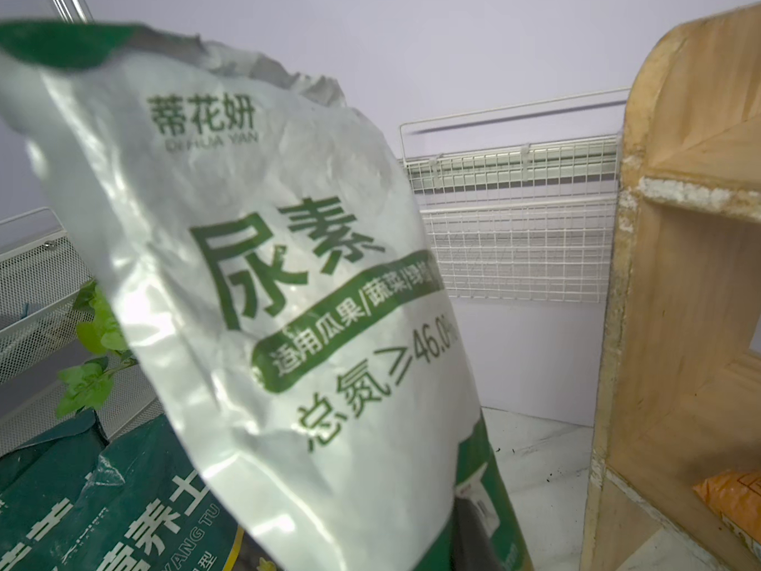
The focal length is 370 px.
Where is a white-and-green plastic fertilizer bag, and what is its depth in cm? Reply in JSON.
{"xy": [230, 195], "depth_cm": 7.0}
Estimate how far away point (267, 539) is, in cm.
6.0
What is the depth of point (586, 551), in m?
0.370
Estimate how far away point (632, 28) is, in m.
0.333
